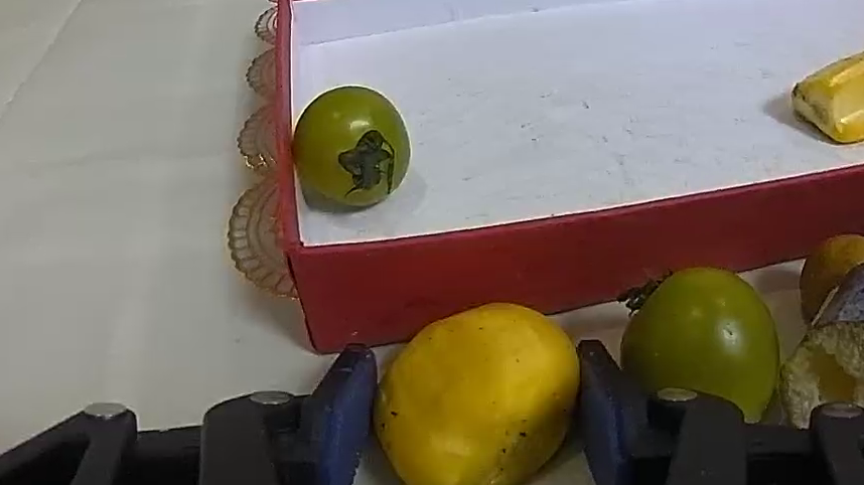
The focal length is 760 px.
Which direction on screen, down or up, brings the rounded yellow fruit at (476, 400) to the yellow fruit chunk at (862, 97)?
up
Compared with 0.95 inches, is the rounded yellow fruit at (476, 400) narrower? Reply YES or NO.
NO
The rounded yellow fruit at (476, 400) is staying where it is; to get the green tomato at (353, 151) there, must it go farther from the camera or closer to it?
closer
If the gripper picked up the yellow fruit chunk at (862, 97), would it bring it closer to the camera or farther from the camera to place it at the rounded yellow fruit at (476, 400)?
closer
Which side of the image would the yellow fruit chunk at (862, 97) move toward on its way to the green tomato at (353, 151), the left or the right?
left
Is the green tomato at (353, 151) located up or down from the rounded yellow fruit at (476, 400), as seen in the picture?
up
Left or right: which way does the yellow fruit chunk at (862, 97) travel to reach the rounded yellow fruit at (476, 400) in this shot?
left
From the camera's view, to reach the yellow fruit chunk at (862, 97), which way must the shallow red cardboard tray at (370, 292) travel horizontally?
right
